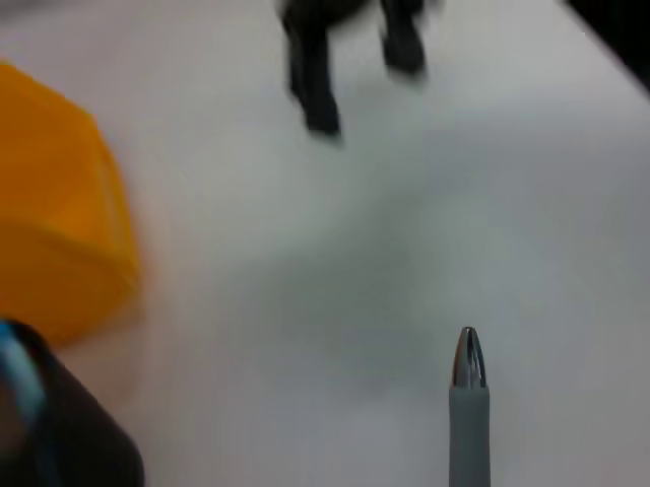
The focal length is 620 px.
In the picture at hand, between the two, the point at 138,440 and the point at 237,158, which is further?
the point at 237,158

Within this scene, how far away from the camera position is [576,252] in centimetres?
36.9

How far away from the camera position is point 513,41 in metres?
0.49

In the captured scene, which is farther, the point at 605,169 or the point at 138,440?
the point at 605,169

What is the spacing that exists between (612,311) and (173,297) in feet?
0.86

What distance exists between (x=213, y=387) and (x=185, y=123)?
24.0 cm

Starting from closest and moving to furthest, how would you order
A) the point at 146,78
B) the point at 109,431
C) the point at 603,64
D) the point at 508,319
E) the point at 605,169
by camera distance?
the point at 109,431 → the point at 508,319 → the point at 605,169 → the point at 603,64 → the point at 146,78

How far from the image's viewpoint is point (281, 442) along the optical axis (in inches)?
12.95

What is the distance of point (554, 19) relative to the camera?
0.50m

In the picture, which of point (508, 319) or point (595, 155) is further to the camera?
point (595, 155)

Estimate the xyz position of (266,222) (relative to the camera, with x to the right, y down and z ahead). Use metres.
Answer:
(-0.036, -0.016, 0.427)

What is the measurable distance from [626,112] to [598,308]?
16.3cm

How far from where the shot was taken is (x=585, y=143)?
41.9 cm

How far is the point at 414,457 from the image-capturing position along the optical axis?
313 mm

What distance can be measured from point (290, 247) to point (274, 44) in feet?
0.74

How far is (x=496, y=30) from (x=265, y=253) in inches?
10.62

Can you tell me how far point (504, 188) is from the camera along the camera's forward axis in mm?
408

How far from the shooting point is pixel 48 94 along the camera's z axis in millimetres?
407

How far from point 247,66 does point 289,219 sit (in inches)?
7.16

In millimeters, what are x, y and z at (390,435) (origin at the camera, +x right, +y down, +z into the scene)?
(37, 98, 321)

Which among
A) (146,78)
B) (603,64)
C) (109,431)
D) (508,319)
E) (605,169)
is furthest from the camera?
(146,78)

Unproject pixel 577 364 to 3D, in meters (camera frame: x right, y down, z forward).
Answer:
(0.136, 0.062, 0.327)

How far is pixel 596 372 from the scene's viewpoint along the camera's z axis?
1.060 ft
